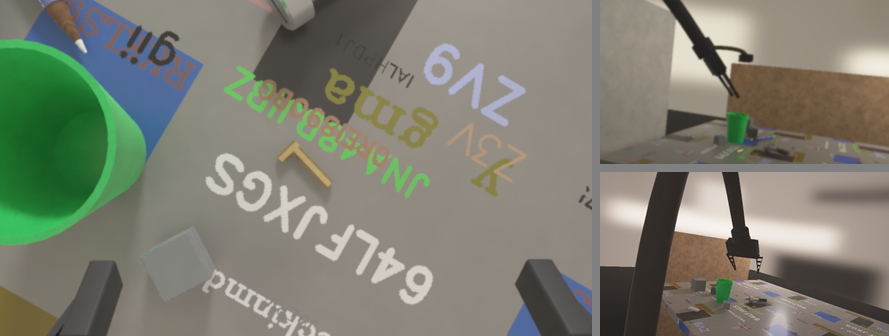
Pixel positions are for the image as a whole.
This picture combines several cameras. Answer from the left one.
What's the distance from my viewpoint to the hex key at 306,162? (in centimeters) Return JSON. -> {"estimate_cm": 26.7}
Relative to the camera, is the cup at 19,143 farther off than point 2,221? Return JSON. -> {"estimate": true}
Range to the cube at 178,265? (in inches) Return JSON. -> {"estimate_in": 9.4}
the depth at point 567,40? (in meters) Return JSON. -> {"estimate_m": 0.288}
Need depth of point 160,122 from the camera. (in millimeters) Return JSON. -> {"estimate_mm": 265}
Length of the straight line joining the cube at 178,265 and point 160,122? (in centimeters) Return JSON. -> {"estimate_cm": 8.4}
